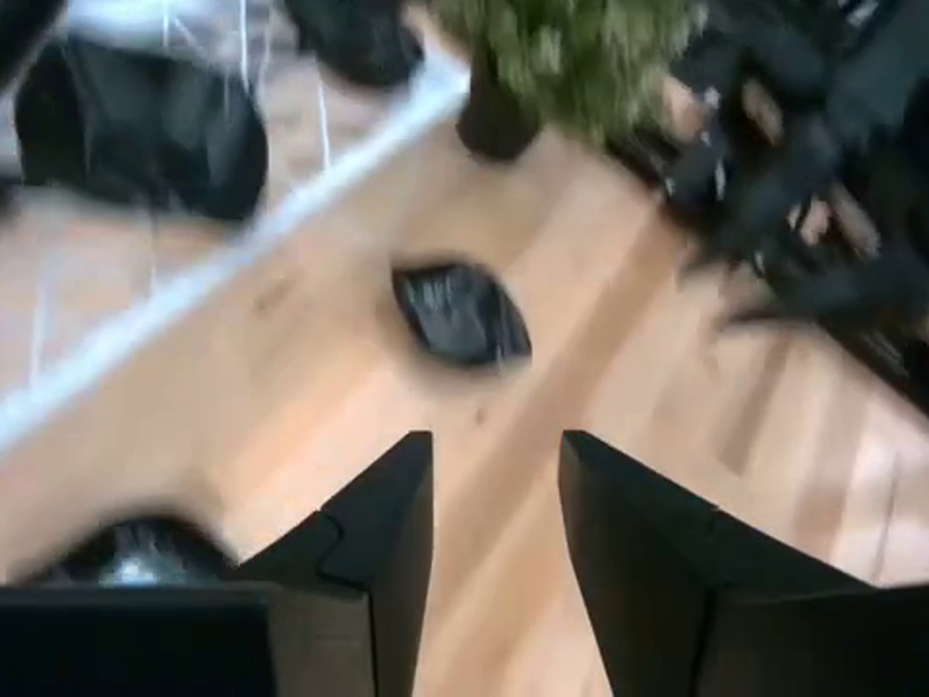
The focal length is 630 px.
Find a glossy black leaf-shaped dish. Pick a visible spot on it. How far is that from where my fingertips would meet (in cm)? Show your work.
Where the fingertips would meet: pixel (501, 465), depth ≈ 11.0 cm
Glossy black leaf-shaped dish: pixel (453, 303), depth ≈ 43.3 cm
Ahead = object depth − fingertip depth = 43.3 − 11.0 = 32.3 cm
Right of the fingertips ≈ -0.3 cm
Down from the fingertips ≈ -5.5 cm
Total distance = √(ahead² + right² + down²) = √(32.3² + (-0.3)² + (-5.5)²) = 32.8 cm
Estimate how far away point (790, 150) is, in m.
0.280
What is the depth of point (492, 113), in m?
0.509
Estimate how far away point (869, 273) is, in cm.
27.0
